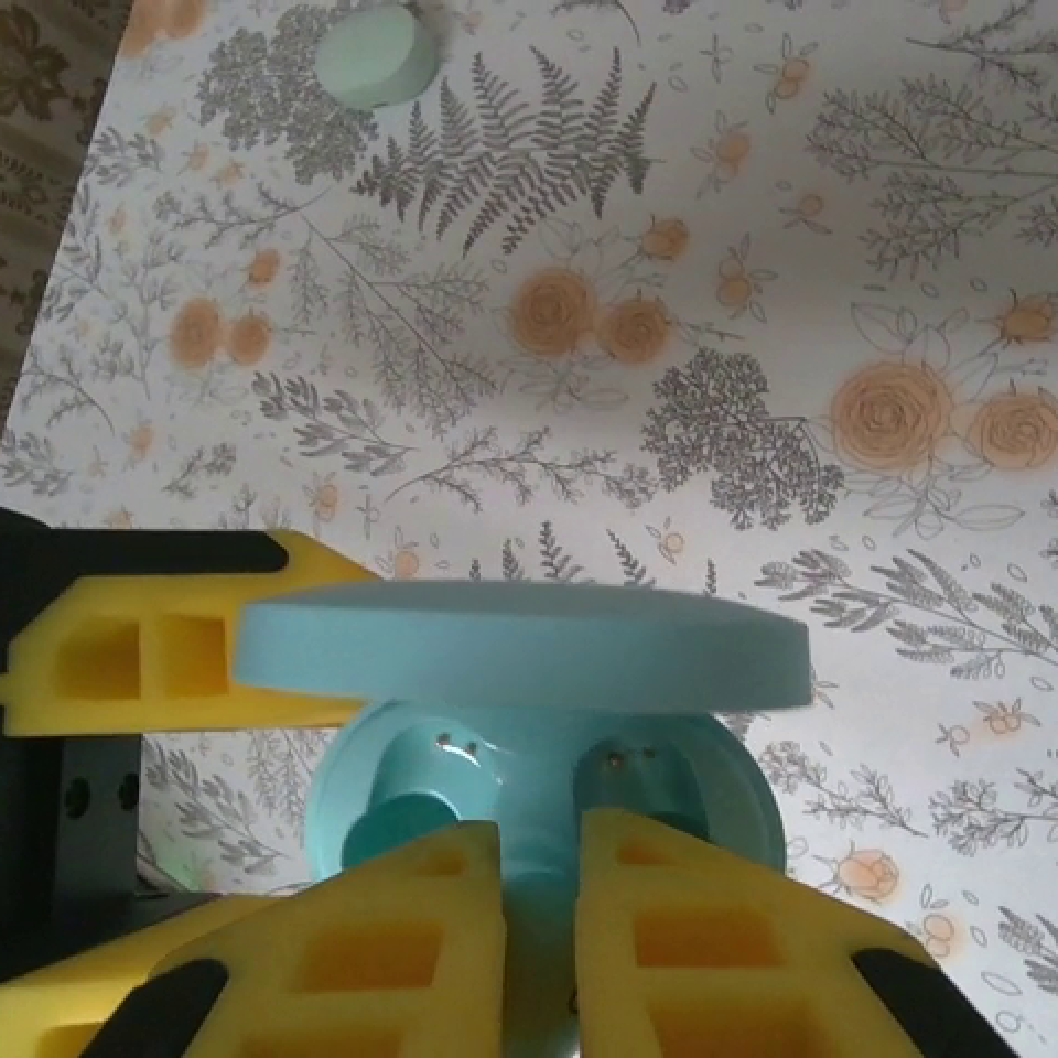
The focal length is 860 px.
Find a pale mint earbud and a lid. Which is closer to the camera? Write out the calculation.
Pale mint earbud: at (378, 56), depth: about 40.5 cm
Lid: at (505, 644), depth: about 7.1 cm
Compare the depths: 7.1 < 40.5
Answer: lid
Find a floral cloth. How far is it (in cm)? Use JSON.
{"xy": [810, 309], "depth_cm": 32.7}
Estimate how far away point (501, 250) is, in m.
0.391
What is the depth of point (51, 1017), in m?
0.097
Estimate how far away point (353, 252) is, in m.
0.430
